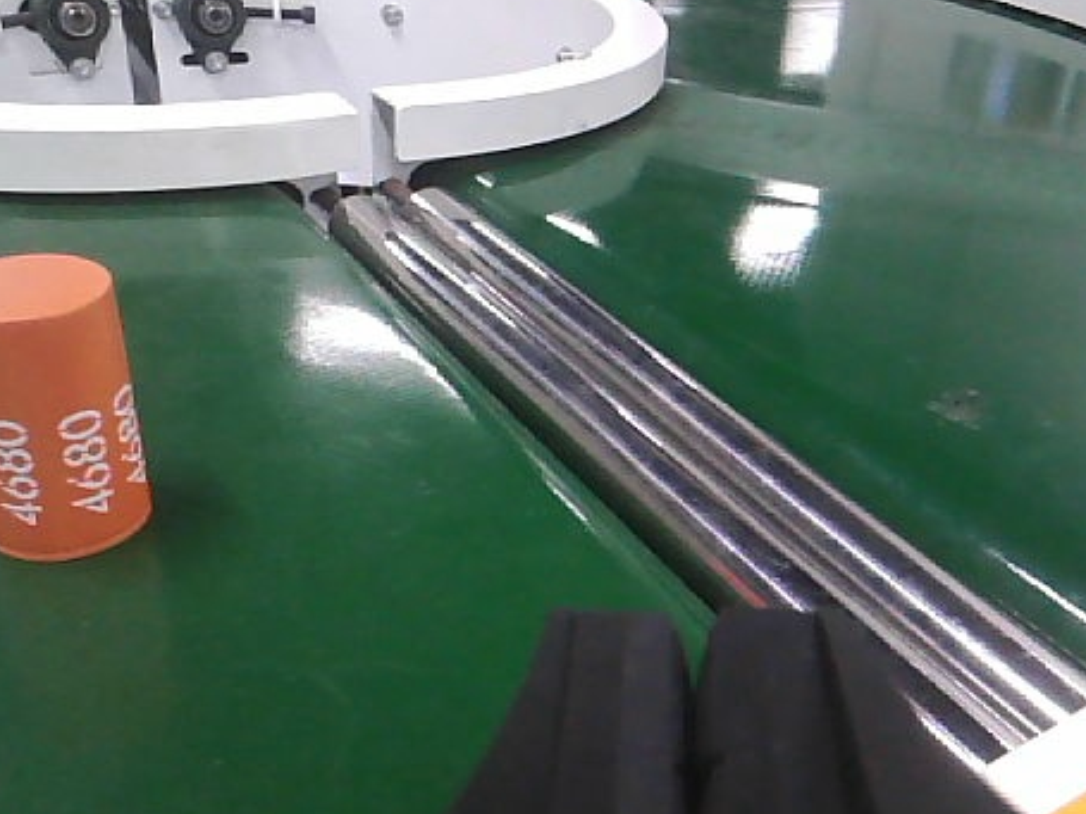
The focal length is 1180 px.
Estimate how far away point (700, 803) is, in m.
0.090
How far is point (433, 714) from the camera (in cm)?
30.3
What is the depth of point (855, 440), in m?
0.441
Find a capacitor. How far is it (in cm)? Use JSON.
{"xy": [41, 409], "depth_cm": 32.1}
